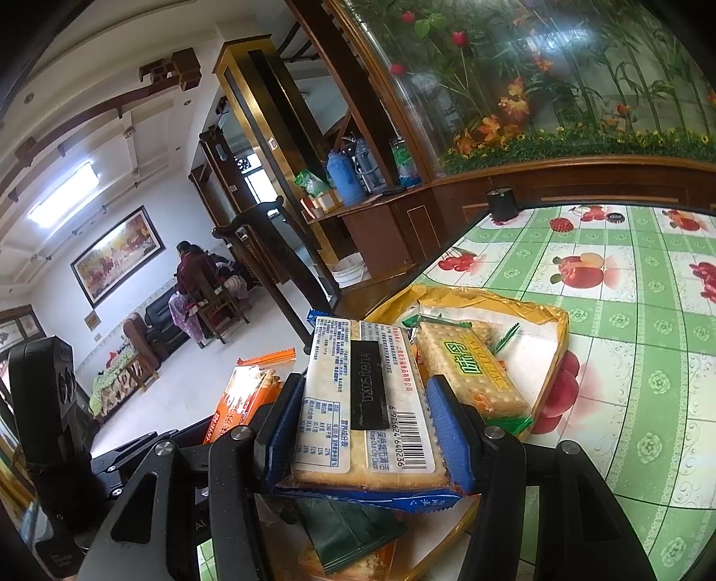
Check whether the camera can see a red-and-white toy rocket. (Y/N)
N

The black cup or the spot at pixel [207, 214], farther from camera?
The spot at pixel [207, 214]

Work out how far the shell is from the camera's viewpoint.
No shell in view, so I can't say.

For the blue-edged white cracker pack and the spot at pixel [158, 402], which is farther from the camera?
The spot at pixel [158, 402]

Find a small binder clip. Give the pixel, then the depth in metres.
This photo doesn't show any small binder clip.

